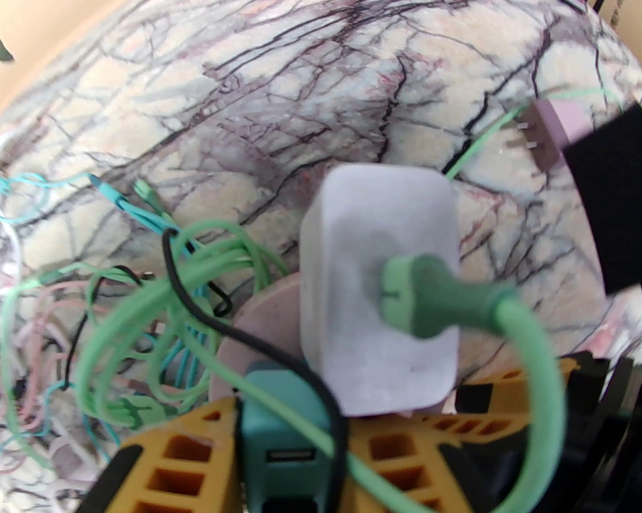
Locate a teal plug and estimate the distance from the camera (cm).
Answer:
[283, 417], 7.2 cm

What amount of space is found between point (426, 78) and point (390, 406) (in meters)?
0.20

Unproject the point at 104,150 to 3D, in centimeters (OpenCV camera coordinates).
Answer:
(-15.9, -7.8, 20.9)

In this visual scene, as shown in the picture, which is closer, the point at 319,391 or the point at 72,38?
the point at 319,391

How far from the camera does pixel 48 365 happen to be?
0.18 meters

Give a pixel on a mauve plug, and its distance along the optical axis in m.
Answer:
[549, 131], 0.153 m

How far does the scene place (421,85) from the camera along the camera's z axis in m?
0.19

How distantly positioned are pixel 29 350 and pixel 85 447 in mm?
93

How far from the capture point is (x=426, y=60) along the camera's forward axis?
0.640 feet

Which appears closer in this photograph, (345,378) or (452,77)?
(345,378)

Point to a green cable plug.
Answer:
(428, 294)

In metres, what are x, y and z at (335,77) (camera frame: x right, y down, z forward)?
(0.011, -0.114, 0.199)

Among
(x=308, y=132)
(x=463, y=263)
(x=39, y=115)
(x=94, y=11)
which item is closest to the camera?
(x=463, y=263)

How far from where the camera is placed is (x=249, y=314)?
0.14m

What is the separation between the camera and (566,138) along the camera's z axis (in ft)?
0.49

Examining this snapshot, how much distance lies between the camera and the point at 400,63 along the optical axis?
19.6cm

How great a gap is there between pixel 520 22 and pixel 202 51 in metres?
0.27

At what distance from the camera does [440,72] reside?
19.3cm

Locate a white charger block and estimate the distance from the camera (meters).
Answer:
(357, 285), 0.079 meters

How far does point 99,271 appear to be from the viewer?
0.18m

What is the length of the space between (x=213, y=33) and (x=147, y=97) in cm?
7.4
